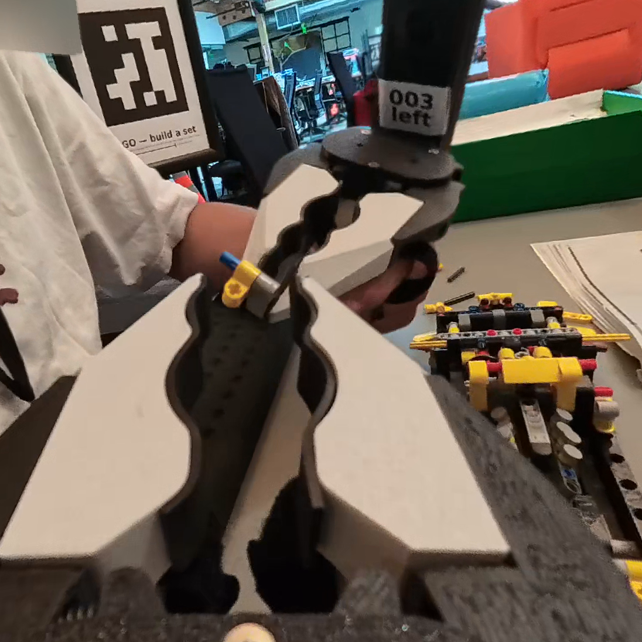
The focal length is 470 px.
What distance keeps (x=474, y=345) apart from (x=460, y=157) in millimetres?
373

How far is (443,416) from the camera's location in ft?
0.290

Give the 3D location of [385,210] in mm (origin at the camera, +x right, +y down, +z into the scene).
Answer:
(27, -51, 225)

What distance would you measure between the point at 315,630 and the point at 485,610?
22 millimetres

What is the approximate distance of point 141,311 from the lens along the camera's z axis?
593mm

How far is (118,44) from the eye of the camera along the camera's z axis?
68.3cm

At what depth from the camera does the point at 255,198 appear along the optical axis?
152.0 centimetres

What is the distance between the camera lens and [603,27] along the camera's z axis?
1324 mm

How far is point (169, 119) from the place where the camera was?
76.6 centimetres

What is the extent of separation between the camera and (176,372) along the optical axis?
0.303ft

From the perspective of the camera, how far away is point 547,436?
0.751 feet

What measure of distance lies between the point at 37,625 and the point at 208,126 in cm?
87.3

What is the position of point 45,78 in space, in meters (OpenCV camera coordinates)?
(-0.233, -0.203, 0.368)

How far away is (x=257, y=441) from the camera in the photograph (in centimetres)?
31.5

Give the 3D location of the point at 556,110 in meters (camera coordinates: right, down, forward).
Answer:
(0.337, -0.313, 0.765)
